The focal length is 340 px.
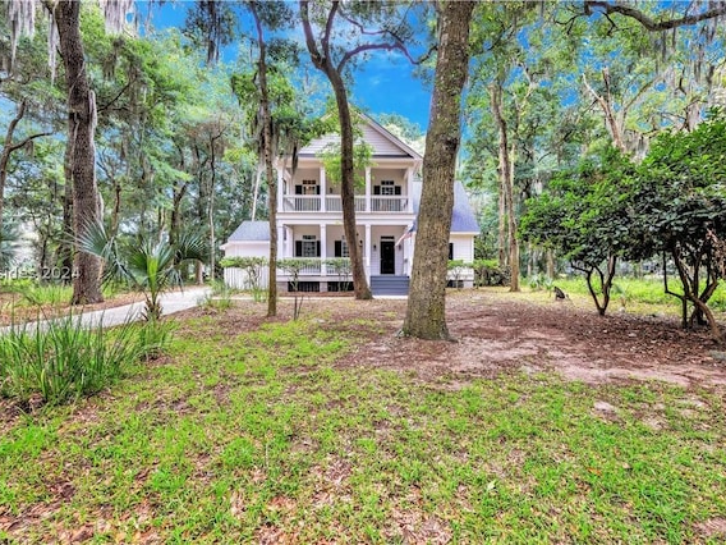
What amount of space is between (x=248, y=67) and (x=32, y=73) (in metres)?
7.29

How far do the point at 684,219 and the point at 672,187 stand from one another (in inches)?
20.1

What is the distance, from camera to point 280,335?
18.0ft

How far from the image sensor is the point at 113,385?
3.31m

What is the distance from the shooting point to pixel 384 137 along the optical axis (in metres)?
16.5

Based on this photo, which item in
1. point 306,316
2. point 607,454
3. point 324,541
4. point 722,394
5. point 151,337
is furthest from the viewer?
point 306,316

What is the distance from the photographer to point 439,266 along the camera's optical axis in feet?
15.9

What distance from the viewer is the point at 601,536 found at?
1.64 meters

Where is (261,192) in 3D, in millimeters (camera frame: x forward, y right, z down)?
(27707, -8003, -6362)

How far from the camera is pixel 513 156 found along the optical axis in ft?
52.9

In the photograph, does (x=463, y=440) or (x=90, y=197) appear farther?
(x=90, y=197)

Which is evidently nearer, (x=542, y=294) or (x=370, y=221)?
(x=542, y=294)

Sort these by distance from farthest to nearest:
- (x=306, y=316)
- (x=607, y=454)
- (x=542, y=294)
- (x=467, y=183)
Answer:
(x=467, y=183) → (x=542, y=294) → (x=306, y=316) → (x=607, y=454)

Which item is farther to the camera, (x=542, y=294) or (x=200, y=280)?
(x=200, y=280)

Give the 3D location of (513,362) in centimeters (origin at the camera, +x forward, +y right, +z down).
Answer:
(402, 181, 108)

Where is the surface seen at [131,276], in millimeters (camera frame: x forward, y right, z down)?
(4474, -2909, 55)

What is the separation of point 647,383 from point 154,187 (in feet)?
66.7

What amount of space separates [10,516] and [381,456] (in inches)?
79.1

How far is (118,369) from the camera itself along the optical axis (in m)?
3.44

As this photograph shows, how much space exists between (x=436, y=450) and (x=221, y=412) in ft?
5.69

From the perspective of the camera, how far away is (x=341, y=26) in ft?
30.8

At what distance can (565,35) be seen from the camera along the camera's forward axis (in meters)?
8.12

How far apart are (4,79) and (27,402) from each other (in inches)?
492
